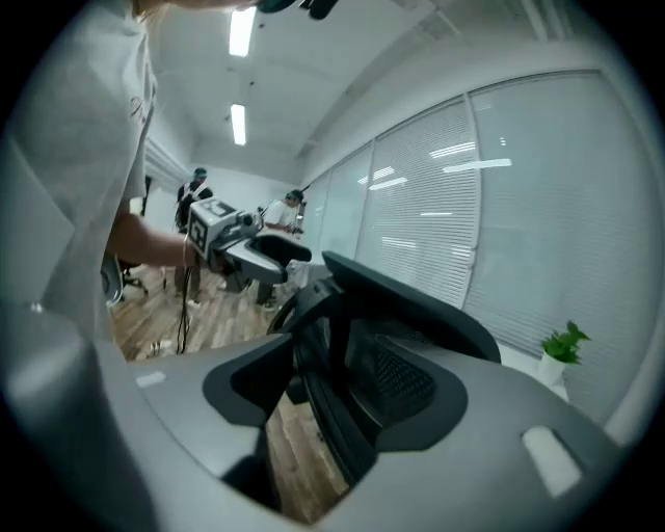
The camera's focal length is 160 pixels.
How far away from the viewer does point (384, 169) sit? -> roughly 1.357 metres
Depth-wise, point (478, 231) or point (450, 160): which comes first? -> point (478, 231)
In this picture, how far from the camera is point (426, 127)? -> roughly 0.928 metres
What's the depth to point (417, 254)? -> roughly 1.032 metres
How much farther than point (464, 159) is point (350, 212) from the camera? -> roughly 1.112 metres
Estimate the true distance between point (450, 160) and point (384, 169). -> roughly 0.660 metres
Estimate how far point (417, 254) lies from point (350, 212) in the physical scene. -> roughly 1.029 metres
